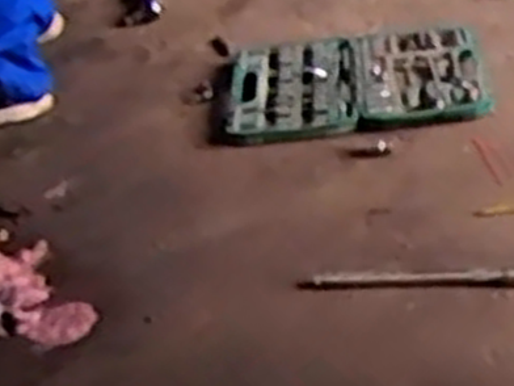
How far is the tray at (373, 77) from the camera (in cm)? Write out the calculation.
Edges: (220, 99), (485, 68)
True size ≈ 41.0 cm
Apparent size = √((485 - 220)² + (99 - 68)²) = 267 px
Focal length ≈ 1040 px
Distance = focal length · true size / apparent size = 1040 · 41.0 / 267 = 159.7 cm
